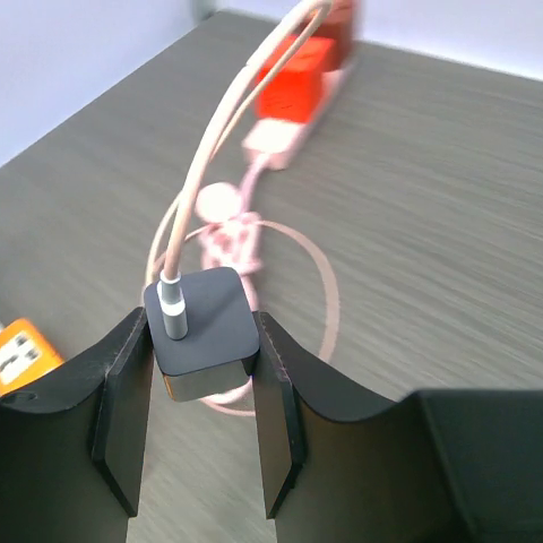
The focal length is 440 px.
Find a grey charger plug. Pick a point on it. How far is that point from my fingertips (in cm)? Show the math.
Where the fingertips would meet: at (202, 324), depth: about 14.9 cm
Grey charger plug: at (207, 362), depth: about 12.3 cm
Ahead = object depth - fingertip depth = 12.3 - 14.9 = -2.6 cm
Right of the fingertips: about 0.2 cm
Down from the fingertips: about 0.7 cm
Total distance = sqrt(ahead^2 + right^2 + down^2) = sqrt((-2.6)^2 + 0.2^2 + 0.7^2) = 2.7 cm
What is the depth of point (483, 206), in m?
0.386
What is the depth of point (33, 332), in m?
0.358
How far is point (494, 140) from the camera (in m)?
0.428
